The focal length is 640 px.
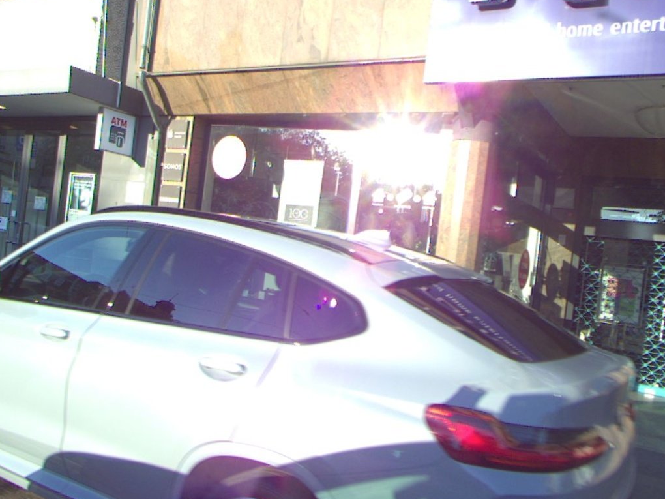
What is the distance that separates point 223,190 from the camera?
403 inches

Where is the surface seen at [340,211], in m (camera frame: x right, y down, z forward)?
(0.18, -0.78, 13.84)

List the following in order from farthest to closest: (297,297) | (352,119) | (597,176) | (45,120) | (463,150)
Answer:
1. (45,120)
2. (597,176)
3. (352,119)
4. (463,150)
5. (297,297)

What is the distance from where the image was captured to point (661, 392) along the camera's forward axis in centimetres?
951

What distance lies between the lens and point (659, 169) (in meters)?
9.64

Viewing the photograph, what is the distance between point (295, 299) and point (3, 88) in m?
8.85

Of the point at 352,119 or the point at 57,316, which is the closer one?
the point at 57,316

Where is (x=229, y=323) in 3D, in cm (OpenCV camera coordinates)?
(-41, 28, 257)

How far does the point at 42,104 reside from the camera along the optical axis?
389 inches

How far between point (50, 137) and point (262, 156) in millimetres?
5009

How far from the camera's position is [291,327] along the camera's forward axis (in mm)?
2412

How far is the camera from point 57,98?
366 inches

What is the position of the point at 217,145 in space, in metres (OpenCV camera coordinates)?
(-1.87, -1.62, 10.56)

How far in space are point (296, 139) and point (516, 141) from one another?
5204 mm

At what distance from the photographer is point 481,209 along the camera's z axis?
7098mm

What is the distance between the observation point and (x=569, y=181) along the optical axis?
1028 cm

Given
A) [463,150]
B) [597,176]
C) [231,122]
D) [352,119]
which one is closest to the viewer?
[463,150]

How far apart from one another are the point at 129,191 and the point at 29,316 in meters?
7.13

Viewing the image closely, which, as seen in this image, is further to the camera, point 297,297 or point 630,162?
point 630,162

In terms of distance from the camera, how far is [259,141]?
37.8ft

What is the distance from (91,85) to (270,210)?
3.09 m

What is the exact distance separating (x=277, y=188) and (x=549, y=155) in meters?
4.13
